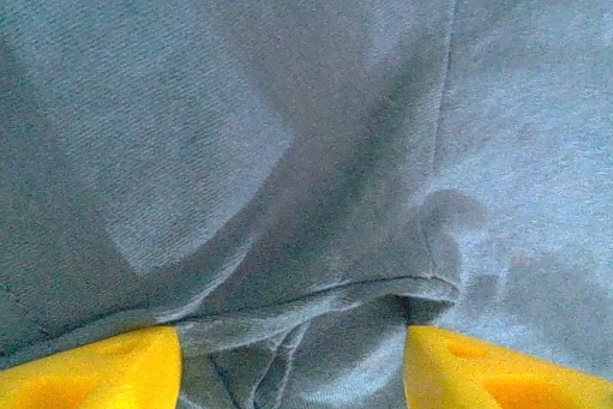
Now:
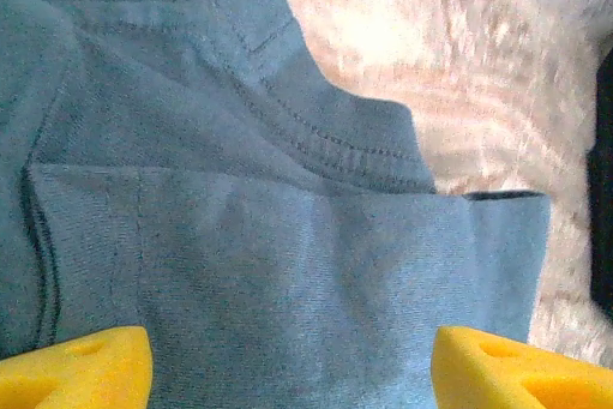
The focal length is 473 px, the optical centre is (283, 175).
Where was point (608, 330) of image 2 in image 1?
out of view
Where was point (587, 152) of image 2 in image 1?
out of view
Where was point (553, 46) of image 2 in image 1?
out of view
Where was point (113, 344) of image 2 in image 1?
on the gripper
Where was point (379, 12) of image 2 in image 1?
out of view
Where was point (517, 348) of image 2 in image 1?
on the gripper
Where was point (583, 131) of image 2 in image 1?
out of view
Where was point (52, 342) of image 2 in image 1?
on the gripper
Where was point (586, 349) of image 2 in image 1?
out of view
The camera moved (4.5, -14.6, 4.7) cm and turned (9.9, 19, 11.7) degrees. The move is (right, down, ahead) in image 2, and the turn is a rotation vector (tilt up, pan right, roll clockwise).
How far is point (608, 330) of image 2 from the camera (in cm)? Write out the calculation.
In image 1: out of view, so can't triangulate
Depth ≈ 29.0 cm
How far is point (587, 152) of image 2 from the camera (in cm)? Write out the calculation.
In image 1: out of view, so can't triangulate
Depth ≈ 30.4 cm
